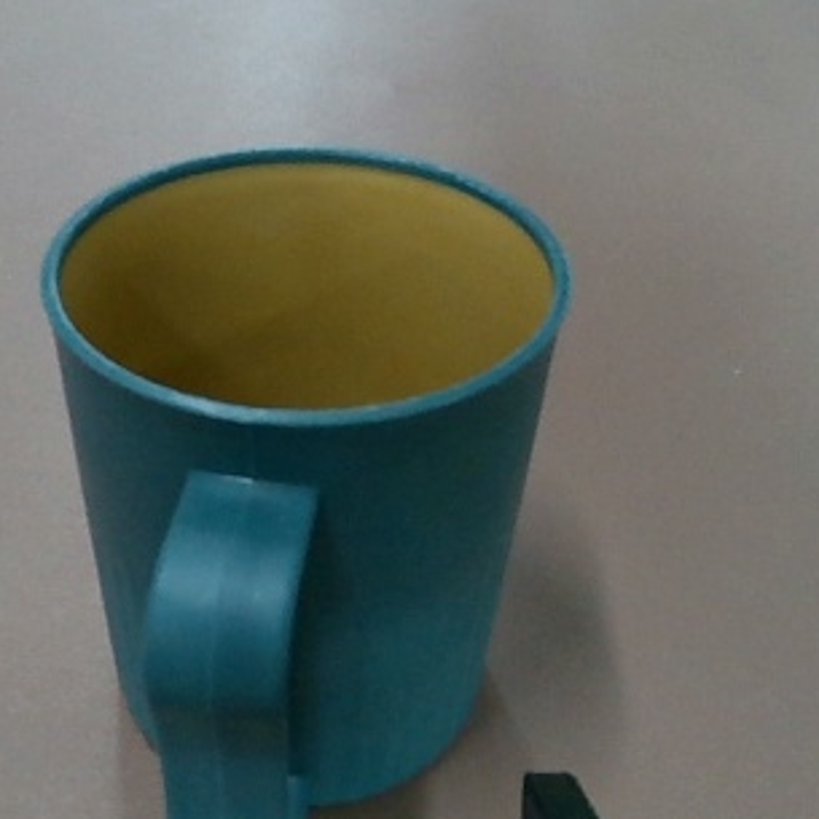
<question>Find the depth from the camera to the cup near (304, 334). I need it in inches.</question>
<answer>Approx. 8.3 inches.</answer>
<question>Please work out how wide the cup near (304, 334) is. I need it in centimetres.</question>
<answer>Approx. 6.9 centimetres.</answer>
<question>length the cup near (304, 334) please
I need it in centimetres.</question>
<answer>Approx. 11.6 centimetres.</answer>
